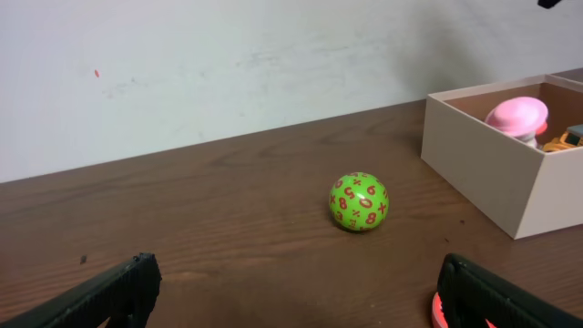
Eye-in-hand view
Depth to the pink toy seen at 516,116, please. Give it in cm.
Somewhere near 32.6 cm.
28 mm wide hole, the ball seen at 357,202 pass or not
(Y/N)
N.
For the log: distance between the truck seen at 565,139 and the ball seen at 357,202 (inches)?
The distance is about 10.8 in.
